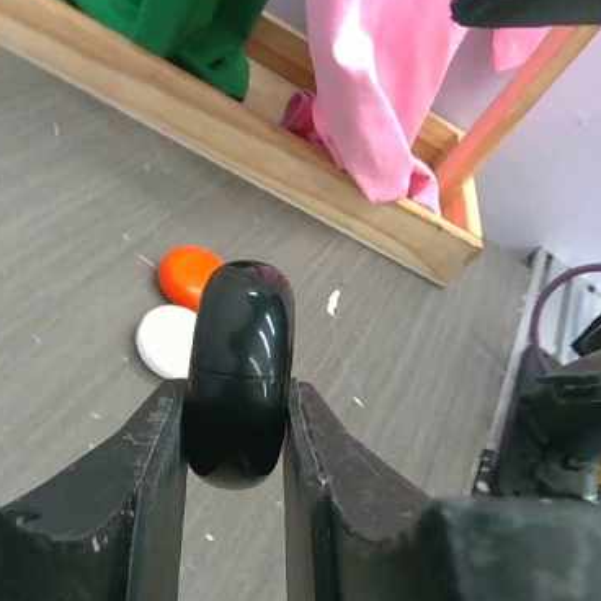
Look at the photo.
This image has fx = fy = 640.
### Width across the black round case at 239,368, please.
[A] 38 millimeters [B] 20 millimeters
[B]

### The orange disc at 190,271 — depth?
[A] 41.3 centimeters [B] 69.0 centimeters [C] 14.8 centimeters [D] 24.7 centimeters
[A]

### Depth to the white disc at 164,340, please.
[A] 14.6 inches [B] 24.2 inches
[A]

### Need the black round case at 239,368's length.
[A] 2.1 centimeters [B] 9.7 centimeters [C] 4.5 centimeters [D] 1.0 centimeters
[C]

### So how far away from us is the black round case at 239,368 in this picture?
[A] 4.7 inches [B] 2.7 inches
[A]

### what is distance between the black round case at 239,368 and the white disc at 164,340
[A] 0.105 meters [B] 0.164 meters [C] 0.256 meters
[C]

